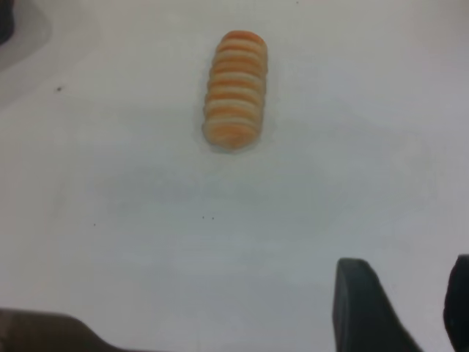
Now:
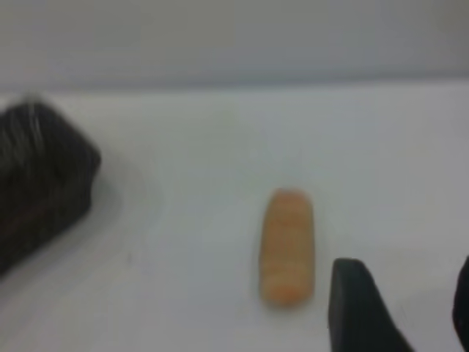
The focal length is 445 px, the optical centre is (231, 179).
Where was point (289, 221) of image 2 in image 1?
[241, 61]
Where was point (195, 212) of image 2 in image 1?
[137, 46]
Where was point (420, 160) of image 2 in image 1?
[387, 10]
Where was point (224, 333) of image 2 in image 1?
[164, 173]
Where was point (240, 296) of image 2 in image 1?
[183, 139]
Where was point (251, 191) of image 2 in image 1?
[202, 28]
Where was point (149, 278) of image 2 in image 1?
[83, 113]
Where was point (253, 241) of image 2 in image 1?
[200, 83]
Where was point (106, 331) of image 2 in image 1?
[35, 164]
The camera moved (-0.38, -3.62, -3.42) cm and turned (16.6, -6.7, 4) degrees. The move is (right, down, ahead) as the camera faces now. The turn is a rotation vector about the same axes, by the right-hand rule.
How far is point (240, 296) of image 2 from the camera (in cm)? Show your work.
Same point in image 1: (183, 139)
Lens distortion: small
With the camera's turn undone = (183, 139) rotated by (-16.6, 6.7, -4) degrees = (237, 271)
Disparity in y = 271 − 296 = -25 px
Pixels from centre = 271 − 179 = 92 px
Depth = (focal length × move down − pixels from centre × move ahead) / disparity = (445 × (-3.62) − 92 × (-3.42)) / (-25) = (-1610.9 − (-314.64)) / (-25) = -1296.26 / (-25) = 51.9 cm
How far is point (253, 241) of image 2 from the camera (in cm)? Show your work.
Same point in image 1: (200, 83)
Lens distortion: small
With the camera's turn undone = (200, 83) rotated by (-16.6, 6.7, -4) degrees = (251, 214)
Disparity in y = 214 − 241 = -27 px
Pixels from centre = 214 − 179 = 35 px
Depth = (focal length × move down − pixels from centre × move ahead) / disparity = (445 × (-3.62) − 35 × (-3.42)) / (-27) = (-1610.9 − (-119.7)) / (-27) = -1491.2 / (-27) = 55.2 cm
